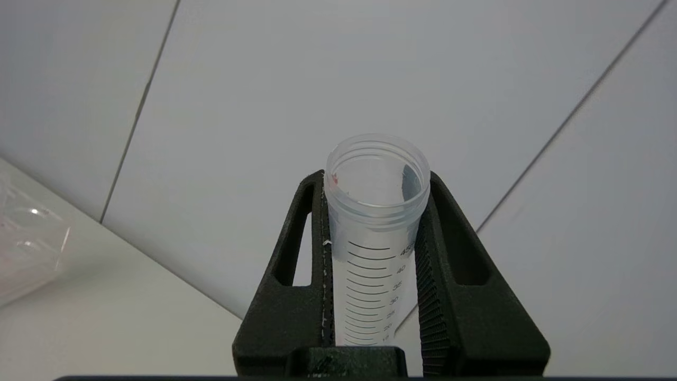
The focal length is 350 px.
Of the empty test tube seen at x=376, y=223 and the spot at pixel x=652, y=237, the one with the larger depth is the spot at pixel x=652, y=237.
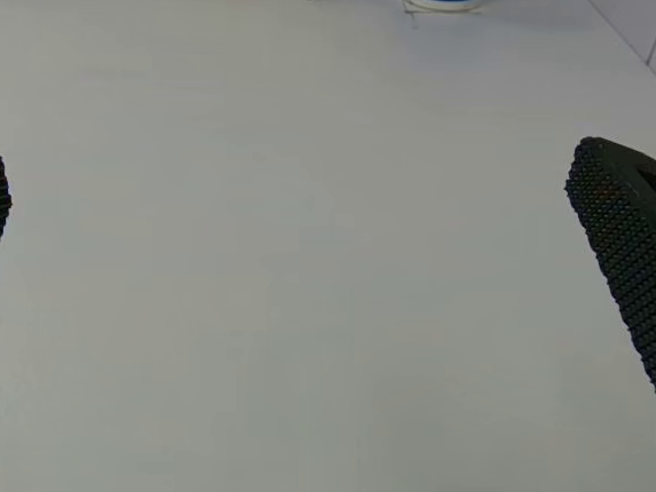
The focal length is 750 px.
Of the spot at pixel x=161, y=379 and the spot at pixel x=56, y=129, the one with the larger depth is the spot at pixel x=56, y=129.
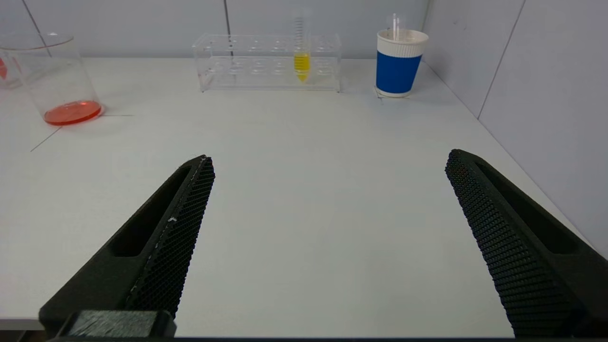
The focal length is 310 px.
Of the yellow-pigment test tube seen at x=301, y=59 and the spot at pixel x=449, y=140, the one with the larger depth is the yellow-pigment test tube seen at x=301, y=59.
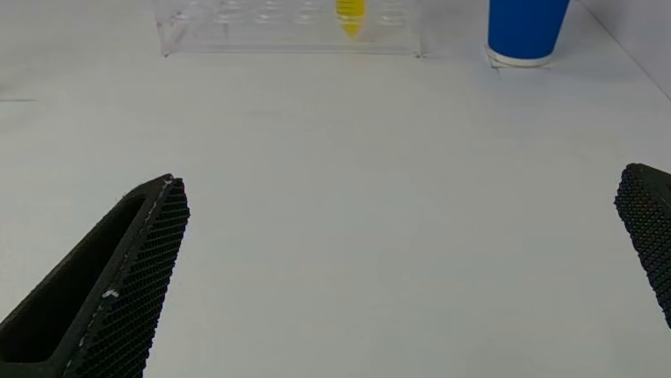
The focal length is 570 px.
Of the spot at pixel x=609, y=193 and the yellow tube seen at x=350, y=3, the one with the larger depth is the yellow tube seen at x=350, y=3.
